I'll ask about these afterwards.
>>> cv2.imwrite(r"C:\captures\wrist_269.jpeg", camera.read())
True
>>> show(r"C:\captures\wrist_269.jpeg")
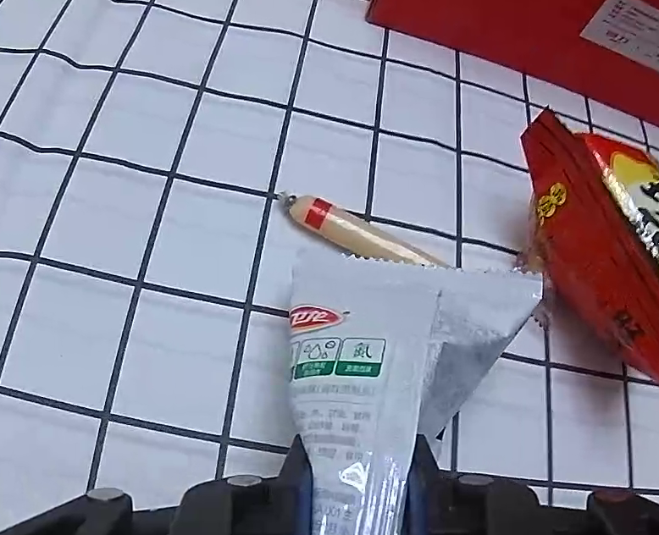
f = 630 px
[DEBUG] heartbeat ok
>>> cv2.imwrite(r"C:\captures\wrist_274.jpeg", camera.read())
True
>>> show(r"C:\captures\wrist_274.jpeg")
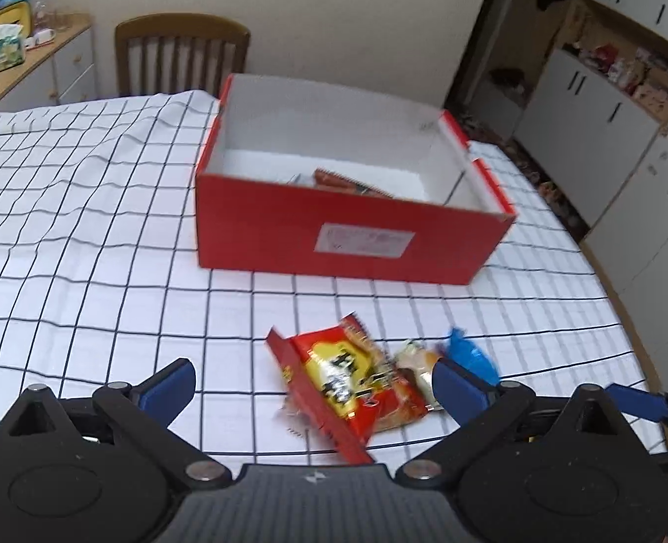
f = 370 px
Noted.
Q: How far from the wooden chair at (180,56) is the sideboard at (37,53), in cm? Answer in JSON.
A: {"answer_cm": 49.3}
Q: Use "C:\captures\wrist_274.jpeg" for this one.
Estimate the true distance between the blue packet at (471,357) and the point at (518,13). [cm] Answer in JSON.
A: {"answer_cm": 321.3}
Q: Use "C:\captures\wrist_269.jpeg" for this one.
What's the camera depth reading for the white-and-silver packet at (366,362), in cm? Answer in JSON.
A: {"answer_cm": 14.2}
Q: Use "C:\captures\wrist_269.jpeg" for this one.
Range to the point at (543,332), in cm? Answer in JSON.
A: {"answer_cm": 24.1}
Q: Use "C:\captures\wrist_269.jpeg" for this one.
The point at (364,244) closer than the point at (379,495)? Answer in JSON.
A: {"answer": false}
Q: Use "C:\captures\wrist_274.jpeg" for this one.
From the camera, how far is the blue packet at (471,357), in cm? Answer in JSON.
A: {"answer_cm": 27.6}
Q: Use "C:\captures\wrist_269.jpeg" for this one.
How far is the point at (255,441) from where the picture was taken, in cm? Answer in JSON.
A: {"answer_cm": 19.5}
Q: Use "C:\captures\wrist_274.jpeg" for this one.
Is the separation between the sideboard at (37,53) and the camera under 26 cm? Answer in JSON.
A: {"answer": false}
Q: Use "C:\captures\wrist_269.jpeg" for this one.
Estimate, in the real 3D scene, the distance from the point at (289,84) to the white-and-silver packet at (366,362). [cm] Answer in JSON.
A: {"answer_cm": 16.9}
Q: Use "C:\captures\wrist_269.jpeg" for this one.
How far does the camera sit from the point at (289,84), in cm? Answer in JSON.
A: {"answer_cm": 27.3}
